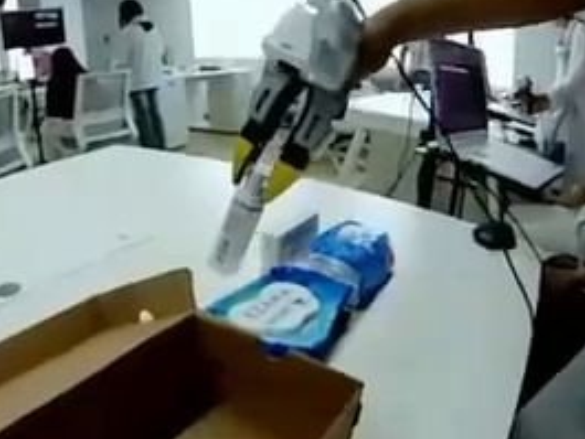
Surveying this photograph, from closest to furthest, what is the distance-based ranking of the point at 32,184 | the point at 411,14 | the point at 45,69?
the point at 411,14 → the point at 32,184 → the point at 45,69

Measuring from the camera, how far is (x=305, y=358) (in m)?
0.318

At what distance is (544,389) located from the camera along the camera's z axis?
1.319 feet

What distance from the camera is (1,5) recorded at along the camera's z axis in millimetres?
5662

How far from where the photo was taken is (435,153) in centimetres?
98.8

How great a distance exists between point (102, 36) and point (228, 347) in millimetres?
7234

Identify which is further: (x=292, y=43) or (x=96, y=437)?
(x=292, y=43)

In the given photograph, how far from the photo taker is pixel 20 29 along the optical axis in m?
3.232

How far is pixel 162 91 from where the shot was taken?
4176mm

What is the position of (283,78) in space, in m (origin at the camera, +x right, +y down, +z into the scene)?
(-0.002, -0.134, 0.433)

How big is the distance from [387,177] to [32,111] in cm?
276.8

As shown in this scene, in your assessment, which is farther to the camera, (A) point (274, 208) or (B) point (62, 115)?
(B) point (62, 115)

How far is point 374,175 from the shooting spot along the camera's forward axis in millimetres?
2943

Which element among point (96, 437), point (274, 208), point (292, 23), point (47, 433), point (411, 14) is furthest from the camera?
point (274, 208)

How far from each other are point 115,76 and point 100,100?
0.223 meters

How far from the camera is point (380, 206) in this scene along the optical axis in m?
0.920

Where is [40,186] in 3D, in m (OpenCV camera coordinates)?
(-0.568, -0.091, 0.961)

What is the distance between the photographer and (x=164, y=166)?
110.5 centimetres

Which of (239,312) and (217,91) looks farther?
(217,91)

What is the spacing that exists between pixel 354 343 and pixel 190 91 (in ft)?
15.974

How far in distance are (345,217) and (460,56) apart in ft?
1.819

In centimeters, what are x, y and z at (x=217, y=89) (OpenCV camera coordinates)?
(-76.5, -145.9, 504.1)

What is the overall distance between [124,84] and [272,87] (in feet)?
10.207
